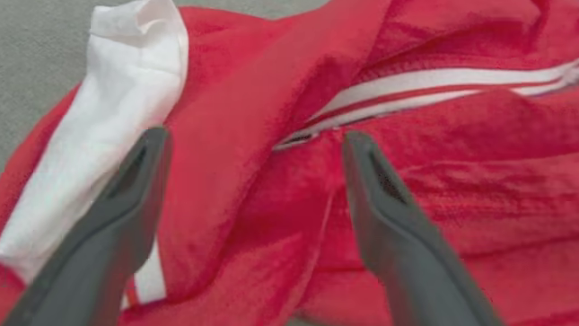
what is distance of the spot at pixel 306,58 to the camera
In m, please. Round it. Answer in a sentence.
The distance from the camera to the spot at pixel 306,58 is 0.16m.
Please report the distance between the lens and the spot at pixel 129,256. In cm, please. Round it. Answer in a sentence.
The depth of the spot at pixel 129,256 is 8cm.
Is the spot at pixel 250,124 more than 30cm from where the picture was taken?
Nope.
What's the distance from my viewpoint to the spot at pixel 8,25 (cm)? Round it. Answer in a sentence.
Measured from the camera, the spot at pixel 8,25 is 26cm away.
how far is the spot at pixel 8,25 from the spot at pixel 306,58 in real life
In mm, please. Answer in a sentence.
The distance of the spot at pixel 306,58 from the spot at pixel 8,25 is about 222mm.
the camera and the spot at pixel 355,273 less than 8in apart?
Yep.
